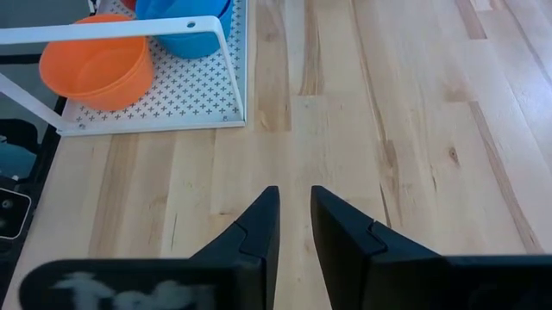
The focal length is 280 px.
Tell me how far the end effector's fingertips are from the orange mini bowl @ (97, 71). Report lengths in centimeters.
34.4
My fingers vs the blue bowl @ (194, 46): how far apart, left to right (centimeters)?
left by 10.8
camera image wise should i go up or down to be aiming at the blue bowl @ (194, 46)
up
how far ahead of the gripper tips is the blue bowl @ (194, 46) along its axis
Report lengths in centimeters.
27.0
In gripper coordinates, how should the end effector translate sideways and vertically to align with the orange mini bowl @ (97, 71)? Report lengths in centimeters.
left by 22.7, up by 3.0
